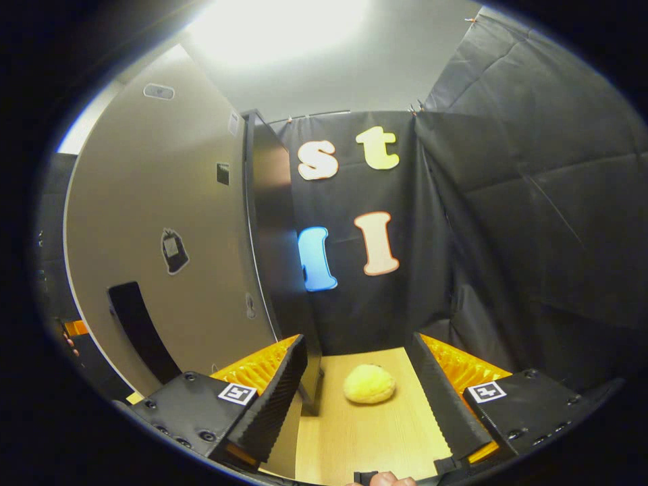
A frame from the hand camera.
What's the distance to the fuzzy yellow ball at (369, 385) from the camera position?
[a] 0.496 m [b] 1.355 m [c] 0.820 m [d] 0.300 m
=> a
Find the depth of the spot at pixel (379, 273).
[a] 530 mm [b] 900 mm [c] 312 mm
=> b
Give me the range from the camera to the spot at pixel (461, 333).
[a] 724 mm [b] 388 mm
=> a
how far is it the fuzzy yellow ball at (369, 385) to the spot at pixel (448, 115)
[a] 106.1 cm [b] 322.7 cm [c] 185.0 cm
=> a
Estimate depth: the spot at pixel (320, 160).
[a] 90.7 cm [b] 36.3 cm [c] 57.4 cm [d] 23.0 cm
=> a
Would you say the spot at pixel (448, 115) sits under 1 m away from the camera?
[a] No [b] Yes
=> b
